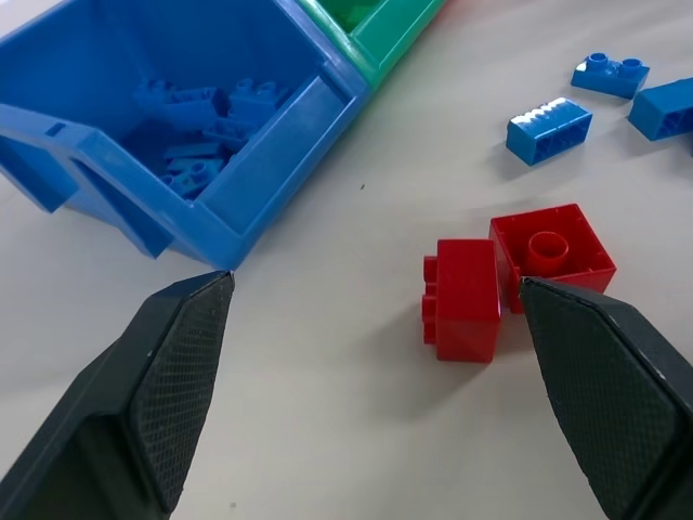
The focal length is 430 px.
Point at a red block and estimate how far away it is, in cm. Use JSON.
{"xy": [460, 303], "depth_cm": 13.5}
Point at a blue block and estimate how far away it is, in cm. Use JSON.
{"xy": [554, 127], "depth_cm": 19.8}
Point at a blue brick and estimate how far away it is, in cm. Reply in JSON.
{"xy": [602, 75], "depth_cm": 22.3}
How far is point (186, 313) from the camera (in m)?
0.07
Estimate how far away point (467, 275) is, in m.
0.14
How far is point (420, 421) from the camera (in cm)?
14.0
